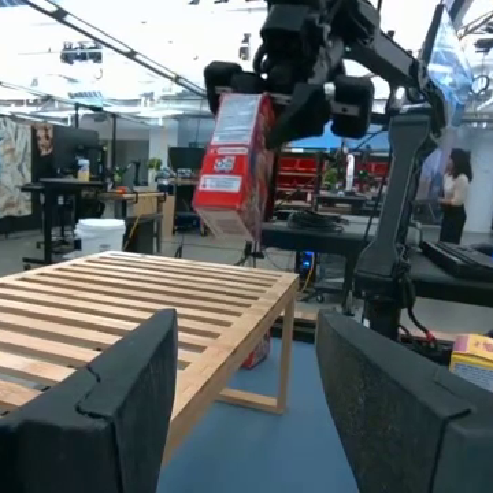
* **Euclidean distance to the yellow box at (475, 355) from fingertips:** 389 millimeters
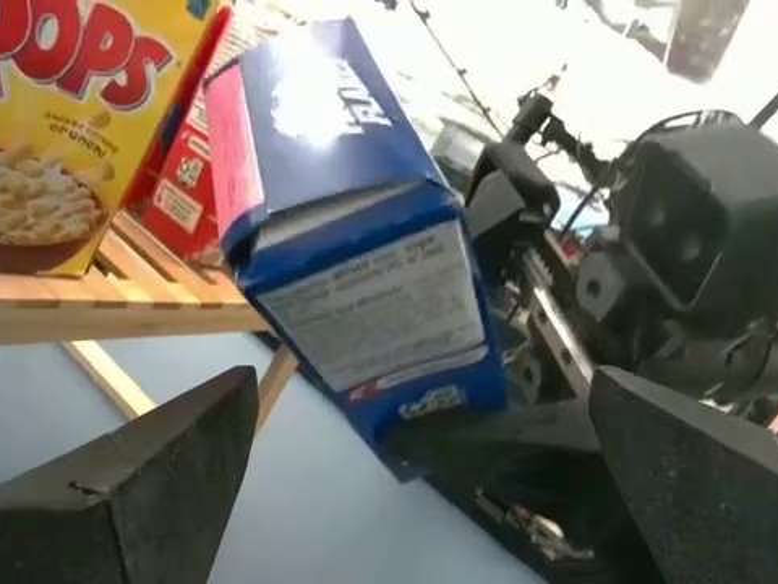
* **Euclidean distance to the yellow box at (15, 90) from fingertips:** 138 millimeters
